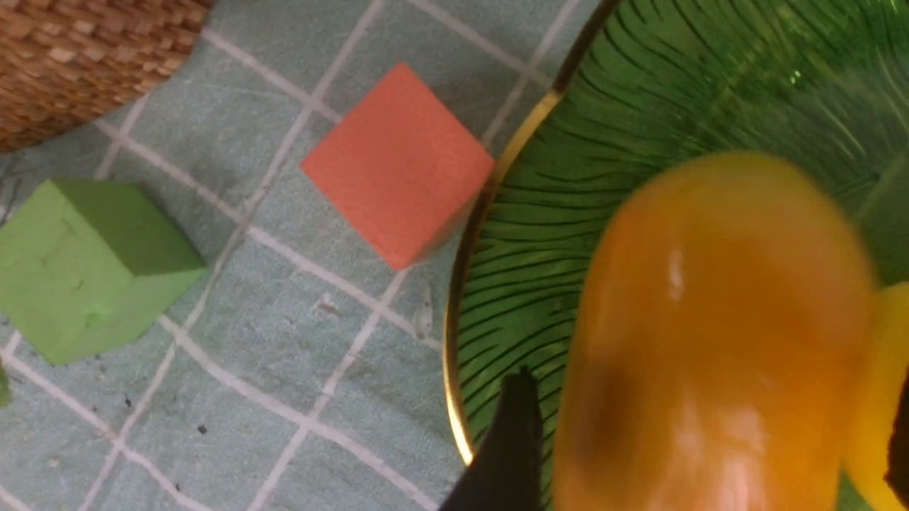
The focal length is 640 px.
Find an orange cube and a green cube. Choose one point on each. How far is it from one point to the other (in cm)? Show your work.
Orange cube: pixel (398, 163), depth ≈ 15.6 cm
Green cube: pixel (86, 270), depth ≈ 16.5 cm
Gap across the image ≈ 8.5 cm
Depth gap = 16.5 − 15.6 = 0.9 cm
Distance = √(gap across the image² + depth gap²) = √(8.5² + 0.9²) = 8.5 cm
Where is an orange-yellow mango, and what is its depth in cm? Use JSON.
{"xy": [717, 333], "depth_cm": 12.1}
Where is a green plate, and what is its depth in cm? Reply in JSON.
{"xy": [639, 85], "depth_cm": 15.8}
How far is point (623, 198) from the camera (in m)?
0.173
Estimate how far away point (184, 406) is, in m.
0.204
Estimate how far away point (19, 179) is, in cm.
20.5
